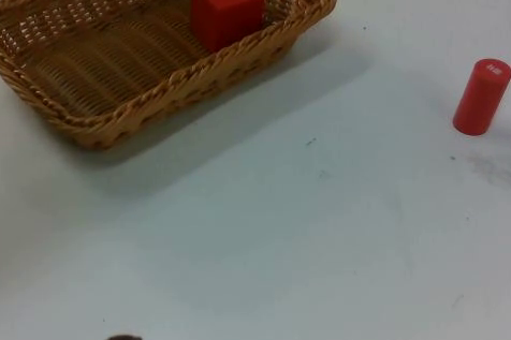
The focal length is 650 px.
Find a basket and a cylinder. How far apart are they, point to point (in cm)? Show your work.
Basket: at (96, 126), depth ≈ 48.9 cm
Cylinder: at (482, 97), depth ≈ 52.4 cm
Offset across the image ≈ 30.4 cm
Depth offset = 52.4 − 48.9 = 3.5 cm
Distance = √(offset across the image² + depth offset²) = √(30.4² + 3.5²) = 30.6 cm
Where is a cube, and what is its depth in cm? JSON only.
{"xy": [227, 8], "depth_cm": 56.9}
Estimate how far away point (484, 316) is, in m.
0.439
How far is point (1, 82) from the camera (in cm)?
61.4
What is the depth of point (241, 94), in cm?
59.6
